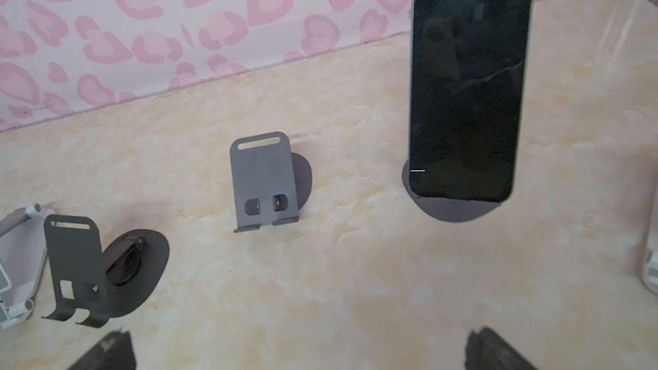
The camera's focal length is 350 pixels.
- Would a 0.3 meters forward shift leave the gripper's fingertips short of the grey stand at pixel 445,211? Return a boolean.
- False
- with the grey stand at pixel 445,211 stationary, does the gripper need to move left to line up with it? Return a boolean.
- False
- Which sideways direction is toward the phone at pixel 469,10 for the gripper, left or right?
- Right
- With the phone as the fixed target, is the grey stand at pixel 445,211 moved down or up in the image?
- Up
